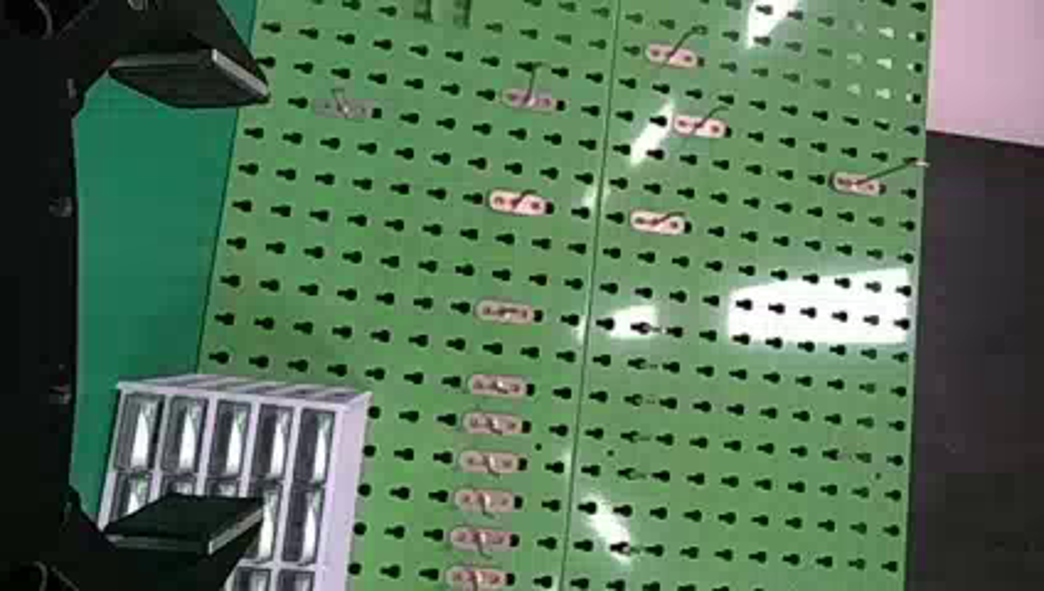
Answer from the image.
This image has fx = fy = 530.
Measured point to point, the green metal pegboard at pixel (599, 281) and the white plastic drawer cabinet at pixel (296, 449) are 43.0 centimeters apart.
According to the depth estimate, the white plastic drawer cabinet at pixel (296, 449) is 53.5 centimeters from the camera.
